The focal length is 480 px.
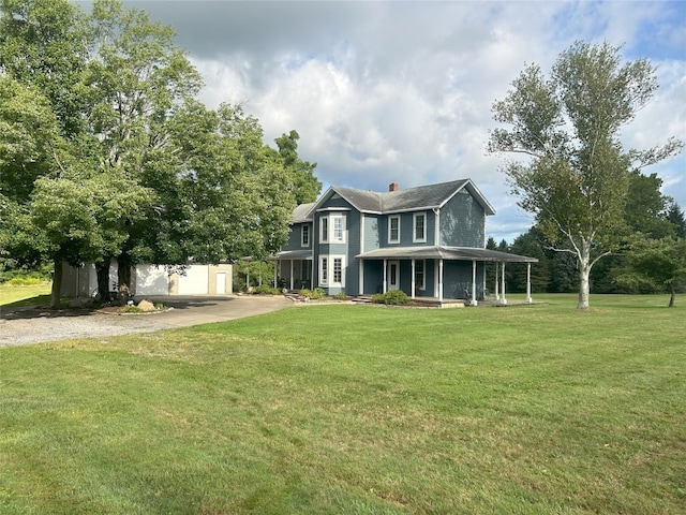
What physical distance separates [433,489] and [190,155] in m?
18.2

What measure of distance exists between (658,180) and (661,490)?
5944 centimetres

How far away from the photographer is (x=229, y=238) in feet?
67.2

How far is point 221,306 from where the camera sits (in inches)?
922

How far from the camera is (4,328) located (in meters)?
14.5

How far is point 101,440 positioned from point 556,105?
977 inches

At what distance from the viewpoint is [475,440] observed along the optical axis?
4.91 metres

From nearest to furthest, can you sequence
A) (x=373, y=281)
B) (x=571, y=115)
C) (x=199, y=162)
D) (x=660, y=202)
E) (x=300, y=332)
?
(x=300, y=332) < (x=199, y=162) < (x=571, y=115) < (x=373, y=281) < (x=660, y=202)

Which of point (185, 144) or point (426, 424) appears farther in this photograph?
point (185, 144)

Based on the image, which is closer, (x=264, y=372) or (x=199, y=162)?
(x=264, y=372)

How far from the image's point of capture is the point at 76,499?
3660mm

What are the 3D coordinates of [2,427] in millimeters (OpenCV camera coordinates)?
(-3716, 1855, 5242)

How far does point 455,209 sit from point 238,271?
17.3 metres

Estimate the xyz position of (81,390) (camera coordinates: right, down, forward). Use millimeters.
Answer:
(-3727, 1890, 6855)

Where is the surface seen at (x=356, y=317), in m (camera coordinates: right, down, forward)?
(0.48, 2.14, 17.23)

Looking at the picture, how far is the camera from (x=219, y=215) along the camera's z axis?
19.8 meters

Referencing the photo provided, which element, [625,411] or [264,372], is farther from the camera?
[264,372]

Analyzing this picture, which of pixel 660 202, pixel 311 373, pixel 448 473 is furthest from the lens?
pixel 660 202

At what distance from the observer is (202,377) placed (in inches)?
307

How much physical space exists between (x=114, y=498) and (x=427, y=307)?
67.7ft

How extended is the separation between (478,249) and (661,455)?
81.6 feet

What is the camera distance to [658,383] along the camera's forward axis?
7.24m

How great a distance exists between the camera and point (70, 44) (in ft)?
65.4
